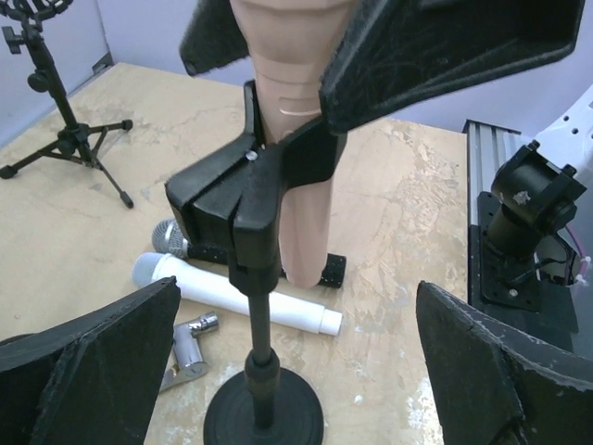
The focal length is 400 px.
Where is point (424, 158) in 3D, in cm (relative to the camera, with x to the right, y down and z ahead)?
(21.6, -10.7, 65.8)

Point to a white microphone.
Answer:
(236, 297)

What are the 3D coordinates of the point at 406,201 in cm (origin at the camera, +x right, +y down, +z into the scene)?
(16.4, -3.1, 58.5)

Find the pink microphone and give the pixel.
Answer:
(291,83)

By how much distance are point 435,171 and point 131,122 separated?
507 mm

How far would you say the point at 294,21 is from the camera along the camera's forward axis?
11.1 centimetres

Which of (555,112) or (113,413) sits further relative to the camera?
(555,112)

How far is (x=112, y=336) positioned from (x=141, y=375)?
0.023m

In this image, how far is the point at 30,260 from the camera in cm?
48.8

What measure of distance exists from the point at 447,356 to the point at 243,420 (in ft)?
1.003

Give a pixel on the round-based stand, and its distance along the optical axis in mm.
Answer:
(264, 418), 337 mm

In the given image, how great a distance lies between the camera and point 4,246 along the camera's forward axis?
0.501 metres

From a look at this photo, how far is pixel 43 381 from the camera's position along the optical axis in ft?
0.245

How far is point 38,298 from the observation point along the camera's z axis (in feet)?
1.486

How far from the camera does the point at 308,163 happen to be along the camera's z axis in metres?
0.151

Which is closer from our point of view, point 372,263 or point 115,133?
point 372,263

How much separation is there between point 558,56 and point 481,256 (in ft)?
1.434

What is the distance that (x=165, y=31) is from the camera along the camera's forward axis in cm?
78.3

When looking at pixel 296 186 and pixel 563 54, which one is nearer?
pixel 563 54

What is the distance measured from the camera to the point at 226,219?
0.424 feet

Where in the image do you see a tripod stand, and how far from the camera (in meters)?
(74, 137), 0.552 meters

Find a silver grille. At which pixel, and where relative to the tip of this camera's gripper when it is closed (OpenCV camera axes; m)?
(170, 237), offset (-0.145, -0.008, 0.318)
